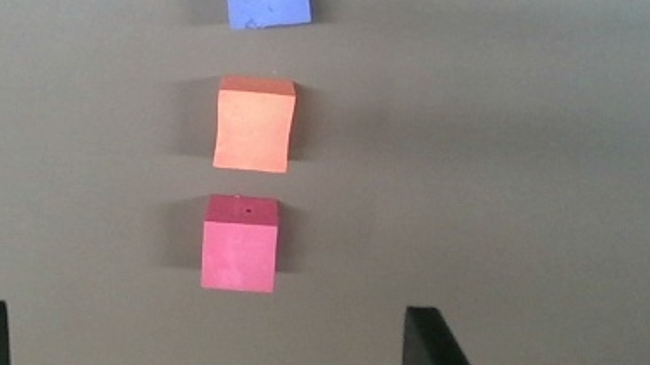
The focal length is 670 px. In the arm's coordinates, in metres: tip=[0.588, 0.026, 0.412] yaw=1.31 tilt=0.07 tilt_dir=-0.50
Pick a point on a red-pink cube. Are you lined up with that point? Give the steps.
Red-pink cube: at (241, 224)
Going straight down, the gripper lands at: (244, 98)
Gap right in the image ≈ -0.005 m
Gap up in the image ≈ -0.104 m
Image right, in the arm's axes = (cos(yaw), sin(yaw)) = (cos(1.31), sin(1.31)) = (0.258, 0.966)
Image up, in the arm's axes = (-sin(yaw), cos(yaw)) = (-0.966, 0.258)
Move = gap right × image right + gap up × image up = -0.005 × (0.258, 0.966) + (-0.104) × (-0.966, 0.258) = (0.099, -0.032) m
Target = tip + move = (0.588, 0.026) + (0.099, -0.032) = (0.687, -0.006) m
Length of the move = √(0.099² + (-0.032)²) = 0.104 m
Lined up (within 0.02 m)? 0.104 ≥ 0.02, so no
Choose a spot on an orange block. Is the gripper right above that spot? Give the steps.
Orange block: at (253, 106)
Going straight down, the gripper lands at: (244, 98)
Gap right in the image ≈ 0.006 m
Gap up in the image ≈ -0.007 m
Image right, in the arm's axes = (cos(yaw), sin(yaw)) = (cos(1.31), sin(1.31)) = (0.258, 0.966)
Image up, in the arm's axes = (-sin(yaw), cos(yaw)) = (-0.966, 0.258)
Move = gap right × image right + gap up × image up = 0.006 × (0.258, 0.966) + (-0.007) × (-0.966, 0.258) = (0.008, 0.004) m
Target = tip + move = (0.588, 0.026) + (0.008, 0.004) = (0.596, 0.030) m
Length of the move = √(0.008² + 0.004²) = 0.009 m
Lined up (within 0.02 m)? 0.009 < 0.02, so yes
